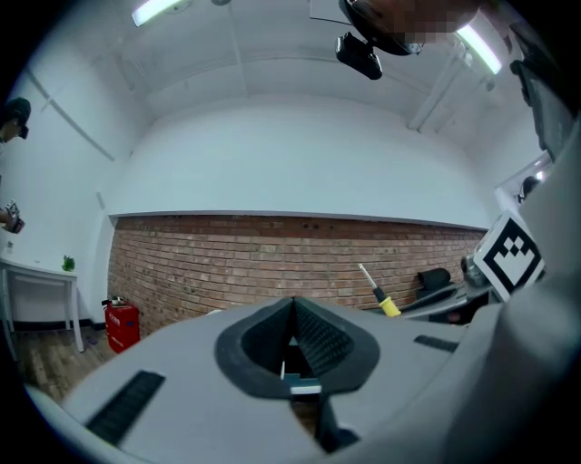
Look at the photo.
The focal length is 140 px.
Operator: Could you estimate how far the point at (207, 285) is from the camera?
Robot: about 33.1 inches
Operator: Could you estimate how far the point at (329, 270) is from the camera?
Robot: about 35.1 inches
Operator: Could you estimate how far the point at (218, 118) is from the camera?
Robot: about 44.5 inches
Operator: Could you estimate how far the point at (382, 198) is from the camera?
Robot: about 35.4 inches
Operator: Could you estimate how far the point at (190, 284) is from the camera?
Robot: about 33.0 inches
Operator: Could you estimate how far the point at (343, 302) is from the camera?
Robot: about 32.8 inches
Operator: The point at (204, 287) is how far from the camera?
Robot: about 32.9 inches
